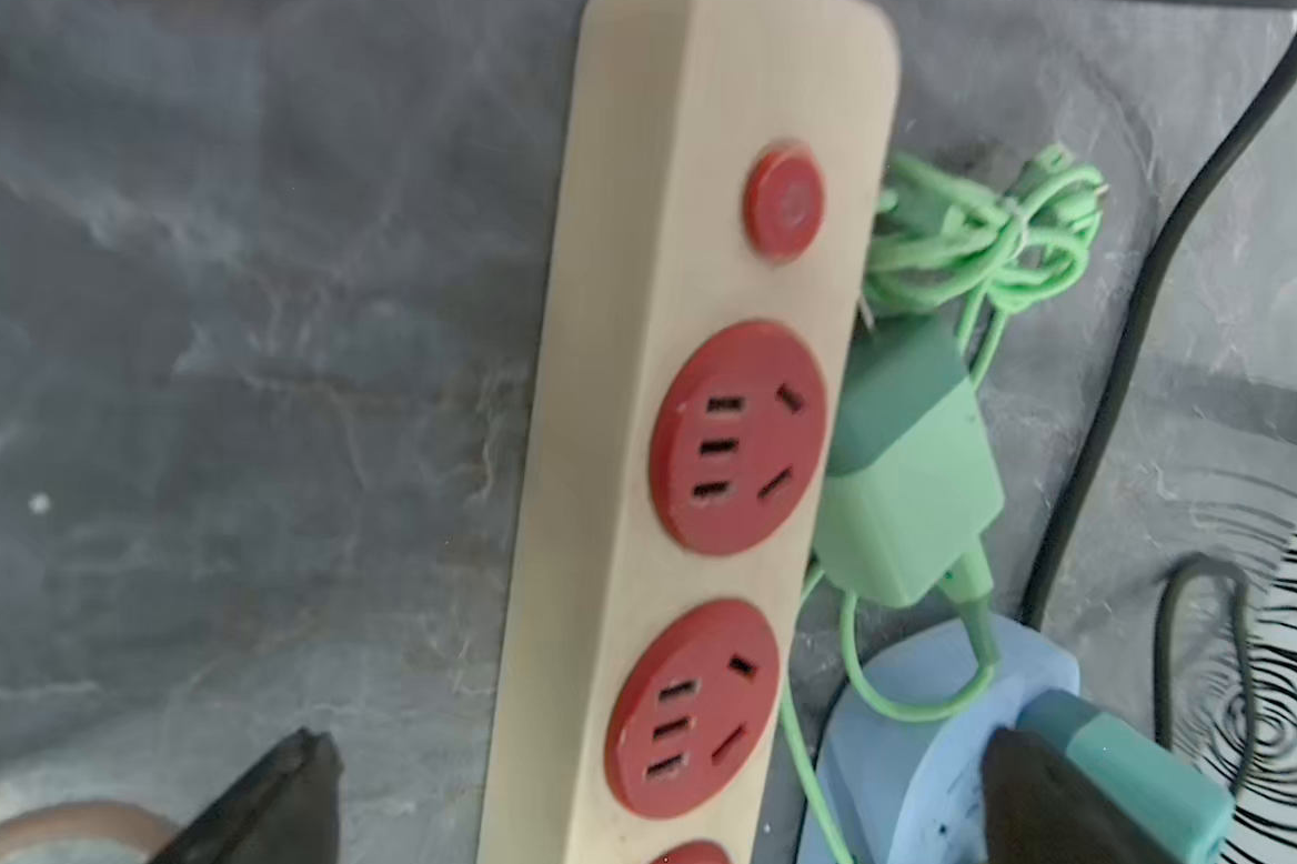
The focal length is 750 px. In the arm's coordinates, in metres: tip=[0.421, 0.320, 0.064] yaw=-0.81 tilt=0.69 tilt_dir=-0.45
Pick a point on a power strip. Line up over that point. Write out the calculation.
Power strip: pixel (740, 62)
Going straight down, the gripper lands at: (547, 646)
Gap right in the picture ≈ 0.026 m
Gap up in the picture ≈ 0.083 m
Picture right, in the arm's axes = (cos(yaw), sin(yaw)) = (cos(-0.81), sin(-0.81)) = (0.689, -0.724)
Picture up, in the arm's axes = (-sin(yaw), cos(yaw)) = (0.724, 0.689)
Move = gap right · picture right + gap up · picture up = 0.026 · (0.689, -0.724) + 0.083 · (0.724, 0.689) = (0.078, 0.038) m
Goal = tip + move = (0.421, 0.320) + (0.078, 0.038) = (0.499, 0.358) m
Distance to move = √(0.078² + 0.038²) = 0.087 m
Lined up to begin with (within 0.02 m)? 0.087 ≥ 0.02, so no
